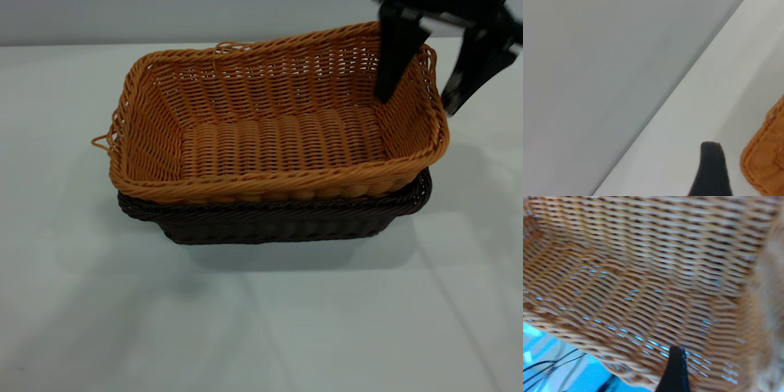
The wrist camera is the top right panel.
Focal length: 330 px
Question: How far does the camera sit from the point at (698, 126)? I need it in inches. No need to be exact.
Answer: 28

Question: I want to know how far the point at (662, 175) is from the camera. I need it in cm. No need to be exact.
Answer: 73

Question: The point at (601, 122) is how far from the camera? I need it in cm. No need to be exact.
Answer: 69

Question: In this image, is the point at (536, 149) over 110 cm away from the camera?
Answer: no

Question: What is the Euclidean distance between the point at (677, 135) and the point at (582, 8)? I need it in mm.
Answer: 351

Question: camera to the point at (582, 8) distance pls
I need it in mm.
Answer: 506

